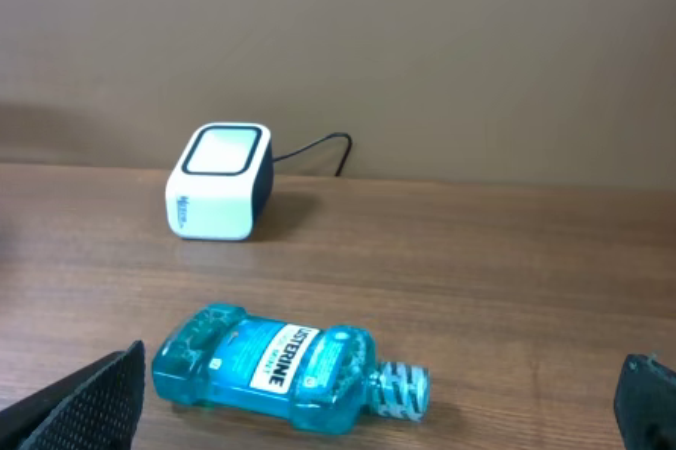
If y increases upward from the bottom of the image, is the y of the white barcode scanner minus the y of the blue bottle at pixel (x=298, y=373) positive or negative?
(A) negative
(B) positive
(B) positive
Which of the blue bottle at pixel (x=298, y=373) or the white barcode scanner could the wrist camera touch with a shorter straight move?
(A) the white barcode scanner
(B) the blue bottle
(B) the blue bottle
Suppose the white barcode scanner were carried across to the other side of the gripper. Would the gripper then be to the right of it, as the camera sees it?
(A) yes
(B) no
(B) no
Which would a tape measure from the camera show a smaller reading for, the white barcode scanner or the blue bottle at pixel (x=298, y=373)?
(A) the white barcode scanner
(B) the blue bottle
(B) the blue bottle
